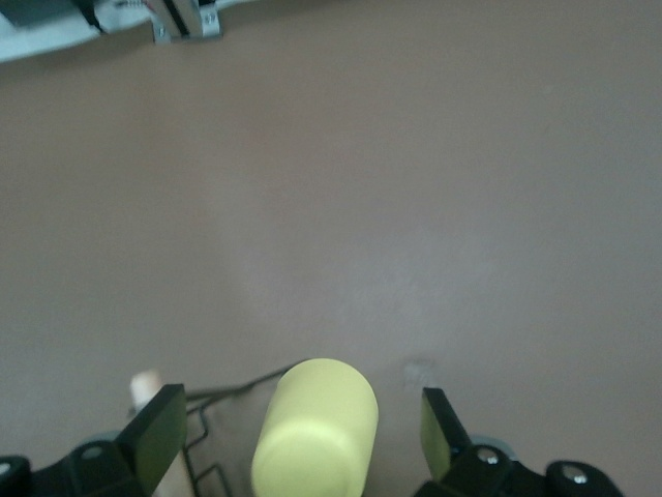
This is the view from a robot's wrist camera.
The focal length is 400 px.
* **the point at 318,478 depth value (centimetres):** 15.0
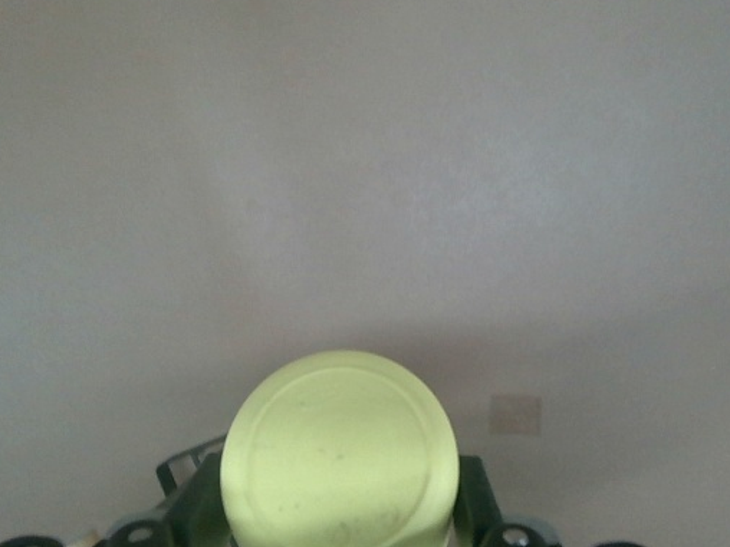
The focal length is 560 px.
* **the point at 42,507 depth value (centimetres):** 36.4
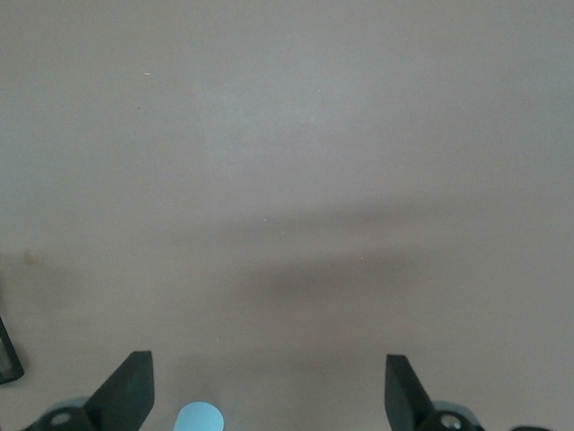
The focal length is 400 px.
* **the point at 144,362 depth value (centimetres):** 14.4
